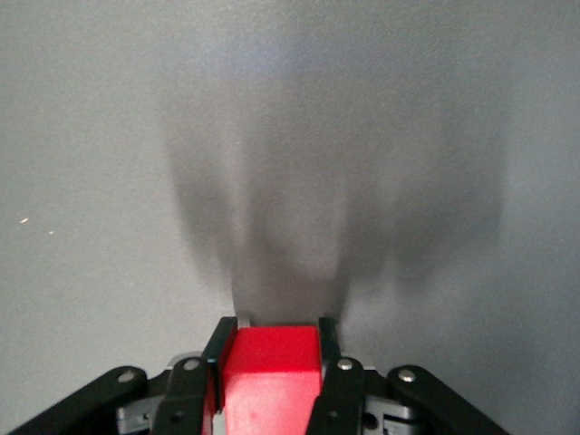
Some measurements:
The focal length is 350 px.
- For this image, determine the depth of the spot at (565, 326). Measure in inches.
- Roughly 6.1 inches.
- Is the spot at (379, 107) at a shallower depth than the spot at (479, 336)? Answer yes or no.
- yes
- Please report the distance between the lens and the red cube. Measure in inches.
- It's 4.8 inches away.
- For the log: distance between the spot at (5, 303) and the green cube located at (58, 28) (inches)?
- I don't see any green cube in this image.
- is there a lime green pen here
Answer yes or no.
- no
